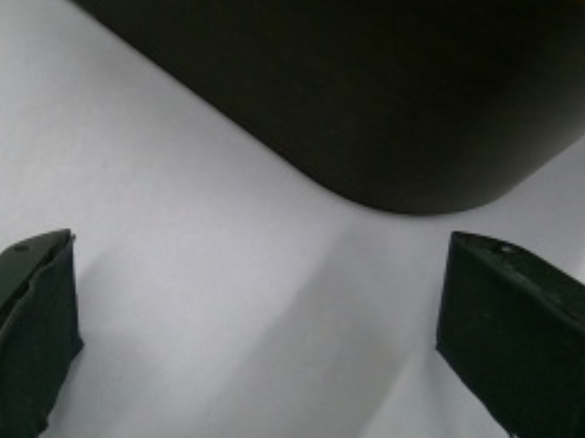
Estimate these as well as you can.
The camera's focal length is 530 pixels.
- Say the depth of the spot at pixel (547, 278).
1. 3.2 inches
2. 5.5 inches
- 1
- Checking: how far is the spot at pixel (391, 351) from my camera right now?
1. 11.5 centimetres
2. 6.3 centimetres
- 1
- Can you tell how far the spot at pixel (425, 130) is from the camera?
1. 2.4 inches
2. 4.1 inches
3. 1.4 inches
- 2
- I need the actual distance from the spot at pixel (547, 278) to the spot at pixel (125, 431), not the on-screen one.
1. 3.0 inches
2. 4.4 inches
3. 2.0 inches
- 1
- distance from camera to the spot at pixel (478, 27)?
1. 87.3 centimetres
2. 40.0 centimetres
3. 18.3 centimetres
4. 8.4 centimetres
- 4
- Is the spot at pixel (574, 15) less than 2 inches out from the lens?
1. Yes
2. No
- 2
